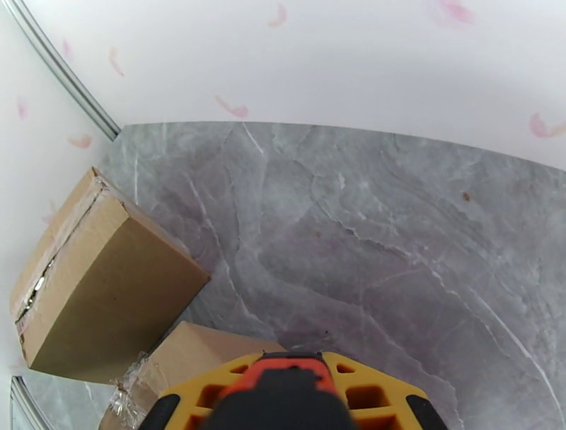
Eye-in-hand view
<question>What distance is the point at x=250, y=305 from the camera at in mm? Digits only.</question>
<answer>337</answer>
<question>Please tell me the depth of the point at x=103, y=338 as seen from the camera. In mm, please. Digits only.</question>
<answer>262</answer>
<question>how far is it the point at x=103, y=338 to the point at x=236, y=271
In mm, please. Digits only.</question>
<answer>189</answer>
